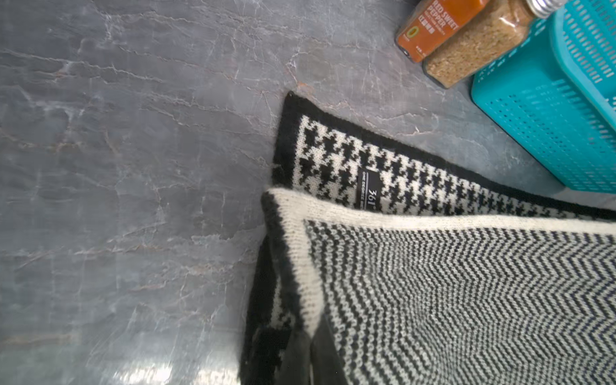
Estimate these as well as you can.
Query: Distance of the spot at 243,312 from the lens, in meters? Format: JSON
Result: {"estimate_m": 0.177}
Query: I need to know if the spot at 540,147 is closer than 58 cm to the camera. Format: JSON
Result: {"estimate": true}
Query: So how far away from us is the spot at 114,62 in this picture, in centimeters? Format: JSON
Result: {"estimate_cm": 16.7}
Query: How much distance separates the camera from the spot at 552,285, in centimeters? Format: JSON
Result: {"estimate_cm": 22.4}
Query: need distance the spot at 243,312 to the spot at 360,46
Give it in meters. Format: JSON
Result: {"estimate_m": 0.277}
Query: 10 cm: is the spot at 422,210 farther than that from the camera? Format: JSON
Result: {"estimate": true}
